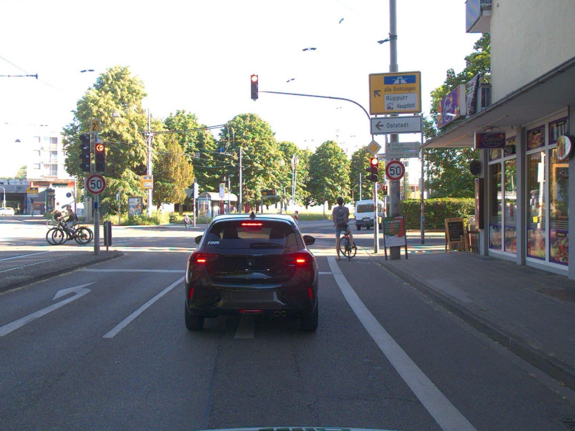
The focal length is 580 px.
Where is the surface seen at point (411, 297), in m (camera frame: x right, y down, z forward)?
(2.17, 1.37, 10.26)

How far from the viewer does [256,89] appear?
20545 mm

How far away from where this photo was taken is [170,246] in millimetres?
23243

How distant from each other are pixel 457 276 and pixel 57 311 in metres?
7.69

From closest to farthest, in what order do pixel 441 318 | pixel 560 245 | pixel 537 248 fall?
pixel 441 318 → pixel 560 245 → pixel 537 248

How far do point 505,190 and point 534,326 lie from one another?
8889mm

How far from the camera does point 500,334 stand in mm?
7102

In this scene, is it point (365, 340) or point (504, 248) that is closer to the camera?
point (365, 340)

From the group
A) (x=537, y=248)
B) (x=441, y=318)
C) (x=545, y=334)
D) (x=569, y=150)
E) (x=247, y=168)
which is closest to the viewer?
(x=545, y=334)

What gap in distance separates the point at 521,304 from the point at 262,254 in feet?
13.5

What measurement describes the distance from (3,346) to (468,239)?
639 inches

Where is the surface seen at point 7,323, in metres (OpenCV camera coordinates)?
(-3.70, 1.36, 7.57)

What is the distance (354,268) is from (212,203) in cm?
4769

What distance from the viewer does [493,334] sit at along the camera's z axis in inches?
288

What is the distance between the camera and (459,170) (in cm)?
4037

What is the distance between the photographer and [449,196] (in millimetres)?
43226

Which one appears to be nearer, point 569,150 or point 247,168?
point 569,150

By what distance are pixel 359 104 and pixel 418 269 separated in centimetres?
852

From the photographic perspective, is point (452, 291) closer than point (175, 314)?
No

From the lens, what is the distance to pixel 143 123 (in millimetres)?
59642

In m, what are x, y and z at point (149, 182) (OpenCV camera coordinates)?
(-13.10, -2.93, 54.81)

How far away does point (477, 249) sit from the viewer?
18647mm

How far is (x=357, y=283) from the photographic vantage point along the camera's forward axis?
484 inches
